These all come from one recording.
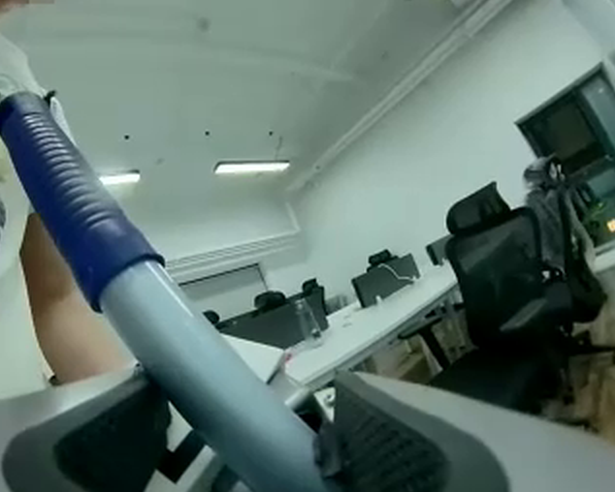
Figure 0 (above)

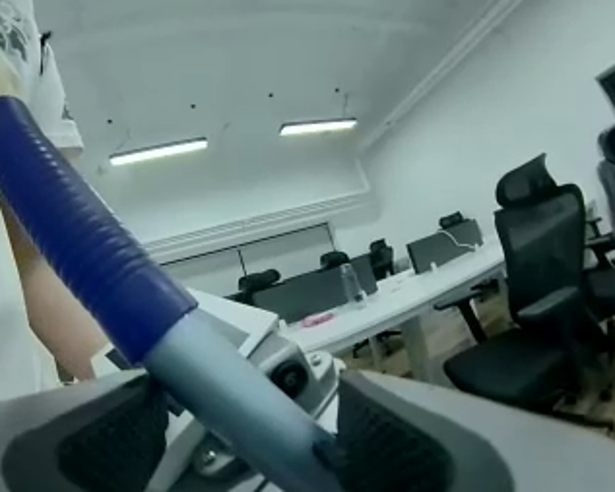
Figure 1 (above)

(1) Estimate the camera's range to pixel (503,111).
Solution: 3.2 m
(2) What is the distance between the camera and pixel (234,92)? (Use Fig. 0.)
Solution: 3.3 m
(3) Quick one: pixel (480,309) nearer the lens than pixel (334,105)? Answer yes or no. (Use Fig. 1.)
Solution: yes
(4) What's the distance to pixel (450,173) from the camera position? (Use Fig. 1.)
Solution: 4.1 m
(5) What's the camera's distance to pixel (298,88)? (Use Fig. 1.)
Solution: 3.9 m
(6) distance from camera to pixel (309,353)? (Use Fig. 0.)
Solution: 1.5 m
